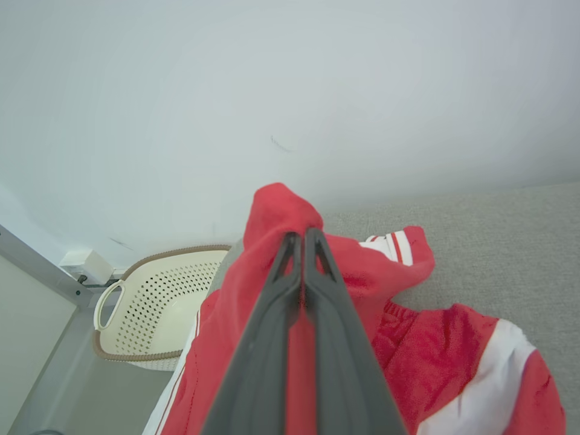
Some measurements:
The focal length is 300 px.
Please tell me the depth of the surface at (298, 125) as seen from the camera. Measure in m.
approximately 0.376 metres
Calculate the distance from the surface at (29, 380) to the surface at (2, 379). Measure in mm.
approximately 59 millimetres
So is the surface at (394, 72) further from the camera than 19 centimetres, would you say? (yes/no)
yes
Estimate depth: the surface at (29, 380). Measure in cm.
approximately 63.9 centimetres
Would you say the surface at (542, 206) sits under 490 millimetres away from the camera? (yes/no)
yes
